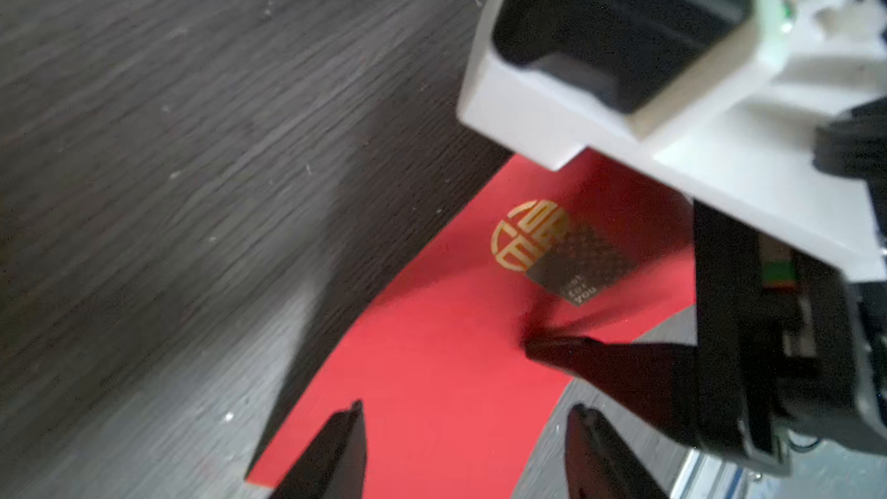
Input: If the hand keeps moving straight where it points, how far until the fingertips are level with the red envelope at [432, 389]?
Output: ~5cm
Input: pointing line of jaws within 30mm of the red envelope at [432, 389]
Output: no
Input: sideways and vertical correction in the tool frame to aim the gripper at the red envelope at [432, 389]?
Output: left 1cm, down 4cm
